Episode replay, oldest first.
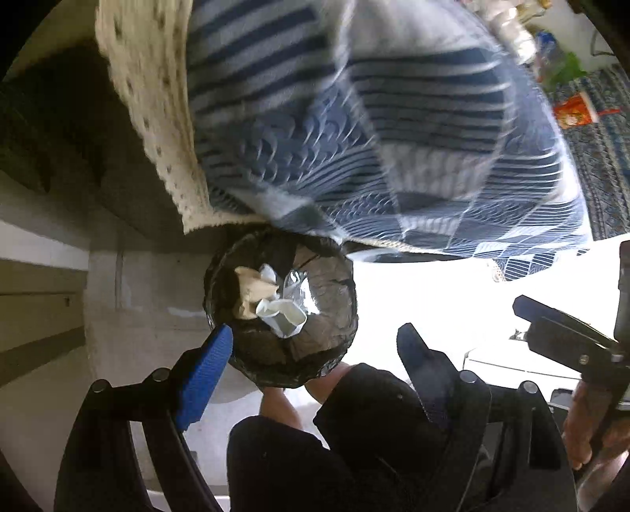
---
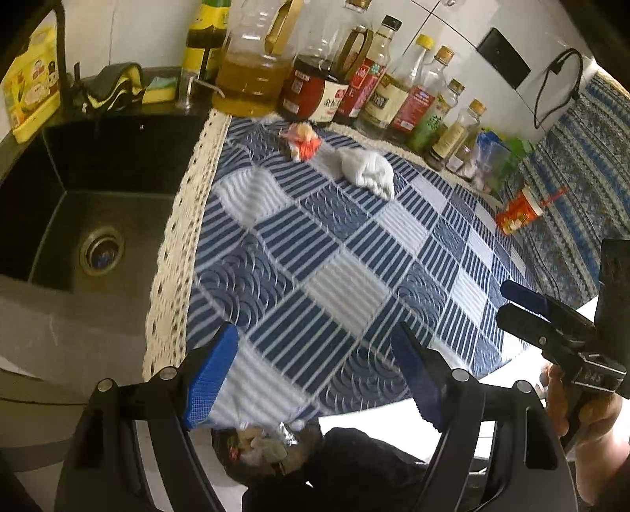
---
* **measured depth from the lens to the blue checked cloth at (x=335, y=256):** 26 cm
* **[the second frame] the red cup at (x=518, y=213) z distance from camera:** 44 cm
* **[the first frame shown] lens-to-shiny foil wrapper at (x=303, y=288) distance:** 43 cm
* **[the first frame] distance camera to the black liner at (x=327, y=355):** 38 cm
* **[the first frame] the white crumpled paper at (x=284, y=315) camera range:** 40 cm
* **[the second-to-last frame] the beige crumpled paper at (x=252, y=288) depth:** 39 cm
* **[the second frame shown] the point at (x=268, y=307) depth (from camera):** 20 cm
